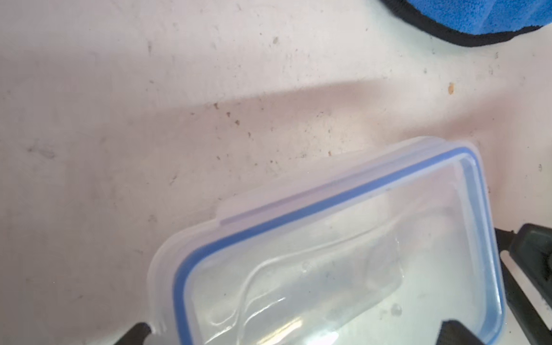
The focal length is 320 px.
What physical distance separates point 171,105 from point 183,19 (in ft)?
0.114

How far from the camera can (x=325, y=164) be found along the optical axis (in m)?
0.164

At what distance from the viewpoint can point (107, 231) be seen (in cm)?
12.3

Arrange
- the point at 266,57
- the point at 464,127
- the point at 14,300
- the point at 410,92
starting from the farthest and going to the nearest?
the point at 464,127
the point at 410,92
the point at 266,57
the point at 14,300

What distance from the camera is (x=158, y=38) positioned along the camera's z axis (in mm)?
130

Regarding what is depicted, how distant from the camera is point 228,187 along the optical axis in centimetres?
14.3

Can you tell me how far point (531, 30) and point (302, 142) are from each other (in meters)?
0.233

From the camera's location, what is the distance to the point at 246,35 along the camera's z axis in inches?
5.77

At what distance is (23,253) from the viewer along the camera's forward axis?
0.113 meters

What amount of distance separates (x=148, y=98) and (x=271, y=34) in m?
0.063

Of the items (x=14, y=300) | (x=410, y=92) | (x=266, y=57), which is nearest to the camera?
(x=14, y=300)

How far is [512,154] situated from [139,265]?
10.47 inches

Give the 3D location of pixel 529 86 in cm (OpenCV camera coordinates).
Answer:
(21.1, -6.7, 25.2)

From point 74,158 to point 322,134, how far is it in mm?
106

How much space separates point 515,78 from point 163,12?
0.862ft

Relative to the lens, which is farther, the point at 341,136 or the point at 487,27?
the point at 487,27

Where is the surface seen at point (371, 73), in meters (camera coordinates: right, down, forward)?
(0.055, -0.053, 0.179)

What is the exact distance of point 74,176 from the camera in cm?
11.9

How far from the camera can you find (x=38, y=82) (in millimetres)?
114

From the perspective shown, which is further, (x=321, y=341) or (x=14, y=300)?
(x=321, y=341)

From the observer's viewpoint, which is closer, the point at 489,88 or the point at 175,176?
the point at 175,176

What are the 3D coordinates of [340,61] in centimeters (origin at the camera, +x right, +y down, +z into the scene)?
(3.5, -5.6, 16.9)

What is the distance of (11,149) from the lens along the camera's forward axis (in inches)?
4.39
